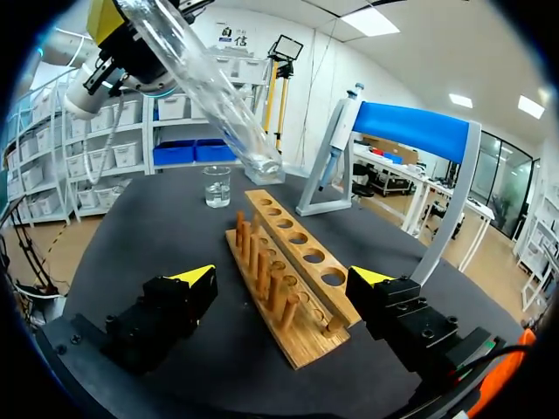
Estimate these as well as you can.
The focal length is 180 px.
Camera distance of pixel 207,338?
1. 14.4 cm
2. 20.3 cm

1. 14.4 cm

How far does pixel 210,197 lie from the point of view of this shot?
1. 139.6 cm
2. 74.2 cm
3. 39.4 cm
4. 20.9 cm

3. 39.4 cm

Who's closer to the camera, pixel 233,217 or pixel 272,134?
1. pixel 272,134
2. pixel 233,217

2. pixel 233,217

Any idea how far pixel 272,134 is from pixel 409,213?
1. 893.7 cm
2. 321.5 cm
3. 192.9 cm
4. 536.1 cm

3. 192.9 cm

